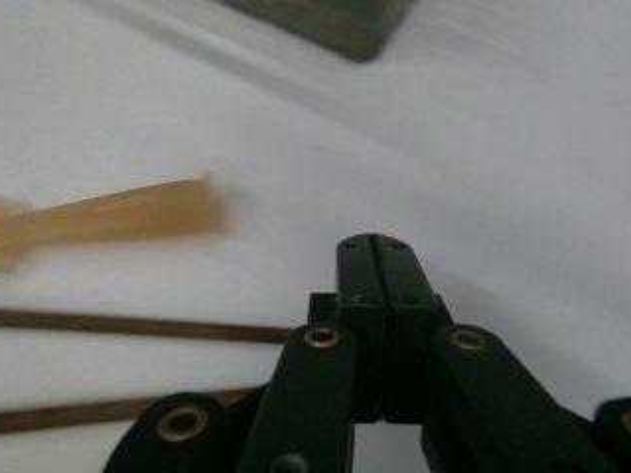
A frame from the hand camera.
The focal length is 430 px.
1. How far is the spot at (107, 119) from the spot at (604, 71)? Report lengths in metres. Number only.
0.202
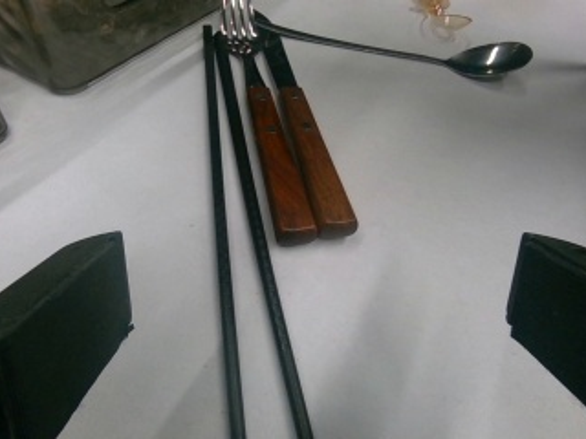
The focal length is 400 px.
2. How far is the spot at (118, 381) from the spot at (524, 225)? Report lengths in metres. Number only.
0.184
